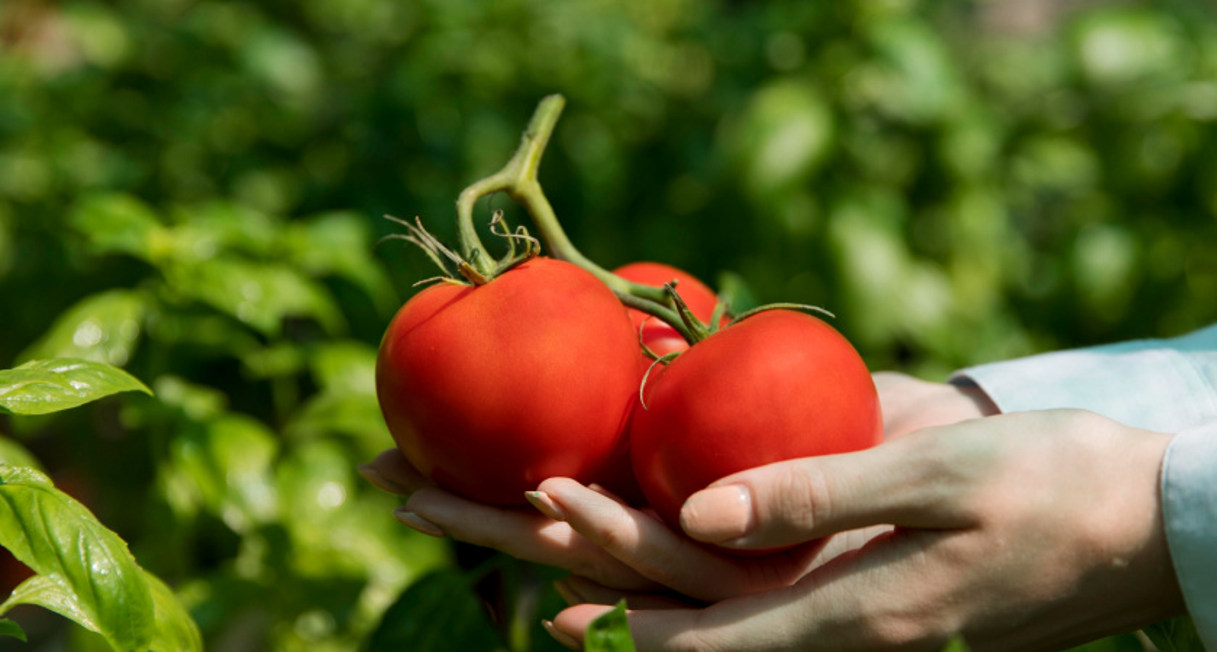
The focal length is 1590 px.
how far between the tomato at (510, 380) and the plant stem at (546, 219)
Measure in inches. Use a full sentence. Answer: A string stretched from the tomato at (510, 380) to the plant stem at (546, 219) would measure 2.8 in.
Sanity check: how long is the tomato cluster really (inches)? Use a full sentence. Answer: Measured along its longest side, the tomato cluster is about 5.6 in.
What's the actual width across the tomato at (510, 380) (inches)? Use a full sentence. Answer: To fit around the tomato at (510, 380), the fingers should spread 2.9 in.
